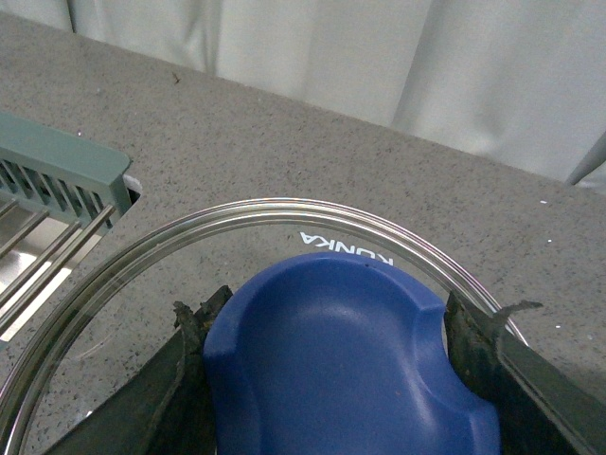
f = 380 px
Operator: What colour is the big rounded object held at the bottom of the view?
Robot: Dark blue
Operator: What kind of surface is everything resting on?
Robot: A speckled grey-brown countertop
Operator: Which object has the greater depth, the point at (171, 412) or the point at (292, 68)?
Robot: point at (292, 68)
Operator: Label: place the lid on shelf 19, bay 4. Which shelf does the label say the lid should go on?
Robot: Shelf 19
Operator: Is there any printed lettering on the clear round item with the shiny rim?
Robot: Yes, there is white lettering printed on it.
Operator: Which of the point at (504, 165) and the grey-green slatted rack located at (58, 175) is the camera farther from?
Robot: point at (504, 165)
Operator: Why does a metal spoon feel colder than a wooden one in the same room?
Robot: Metal conducts heat away from your hand faster than wood does.
